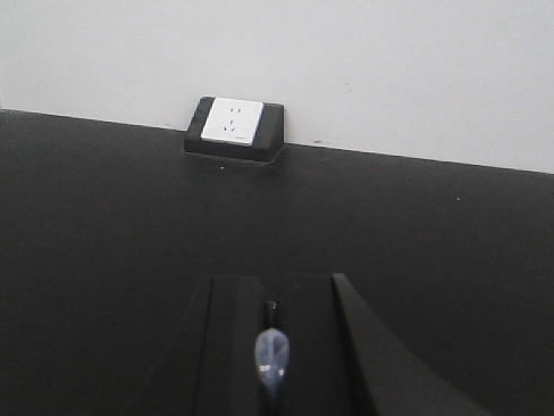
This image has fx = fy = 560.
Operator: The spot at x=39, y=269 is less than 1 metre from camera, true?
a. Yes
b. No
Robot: a
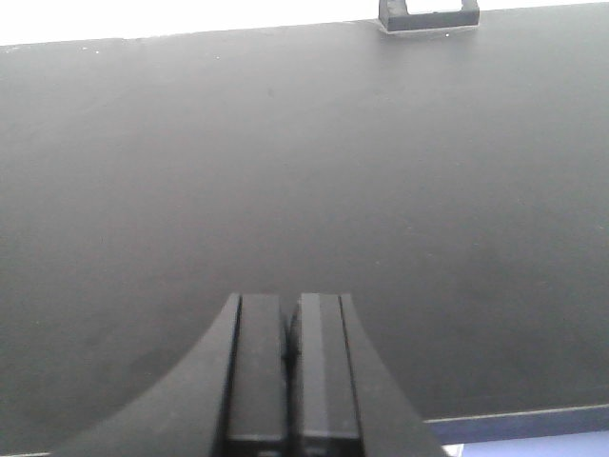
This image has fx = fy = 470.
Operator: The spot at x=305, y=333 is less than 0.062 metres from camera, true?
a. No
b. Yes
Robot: a
